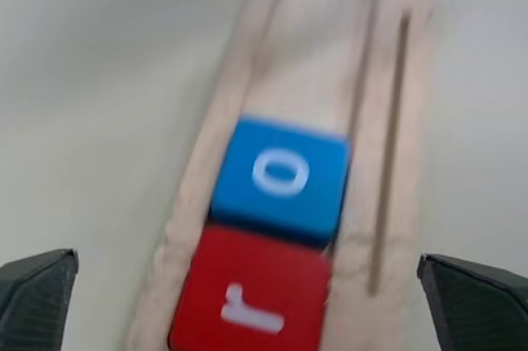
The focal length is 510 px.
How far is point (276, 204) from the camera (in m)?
0.12
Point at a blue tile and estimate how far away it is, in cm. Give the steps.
Pixel: (282, 178)
Endpoints: (223, 165), (343, 195)
Span in pixels = √((343 − 223)² + (195 − 165)²) = 124 px
Actual span ≈ 2.9 cm
Distance from the camera = focal length × actual span / span in pixels = 510 × 2.9 / 124 = 11.9 cm
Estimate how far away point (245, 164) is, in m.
0.12
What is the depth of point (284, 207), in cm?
11.6
